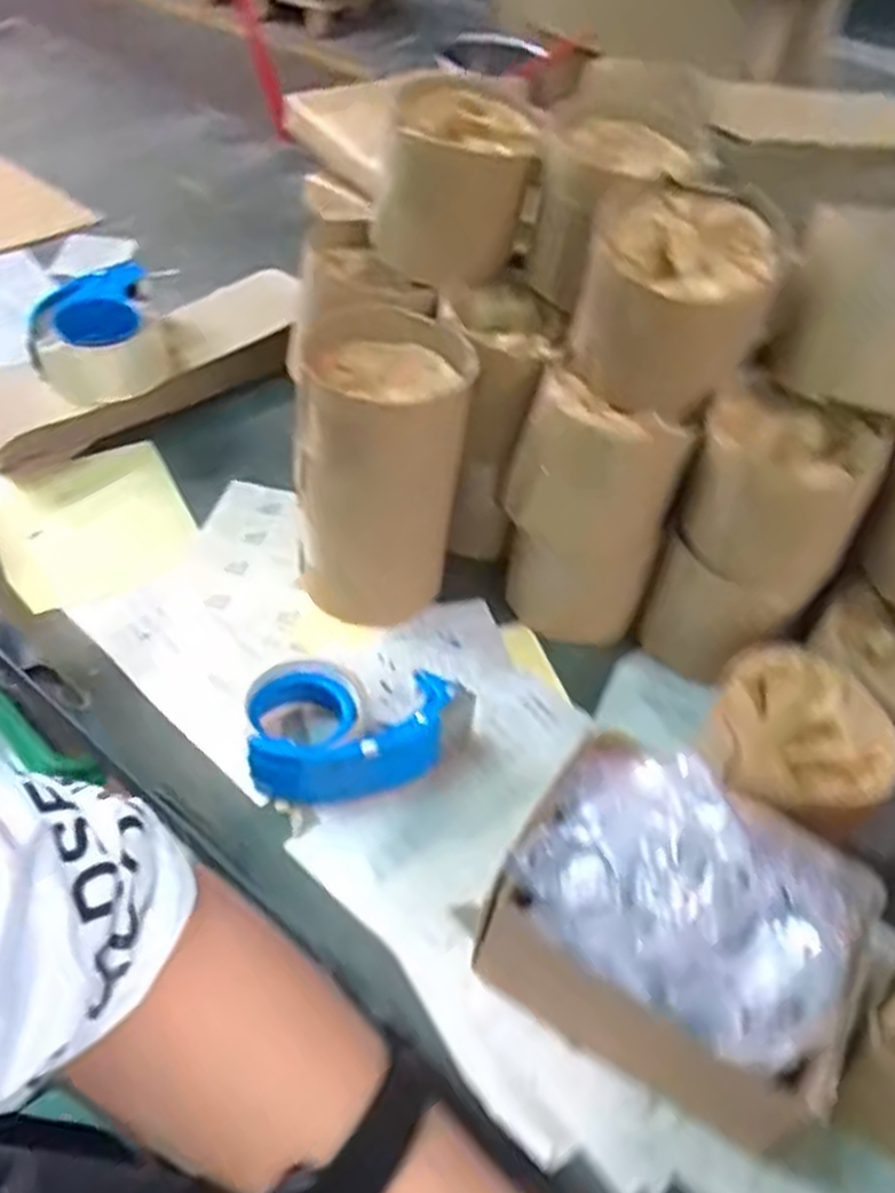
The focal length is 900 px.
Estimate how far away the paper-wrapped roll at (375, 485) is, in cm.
70.9
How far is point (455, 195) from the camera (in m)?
0.642
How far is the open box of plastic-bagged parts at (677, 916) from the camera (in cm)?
50.9
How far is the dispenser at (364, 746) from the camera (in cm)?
63.5
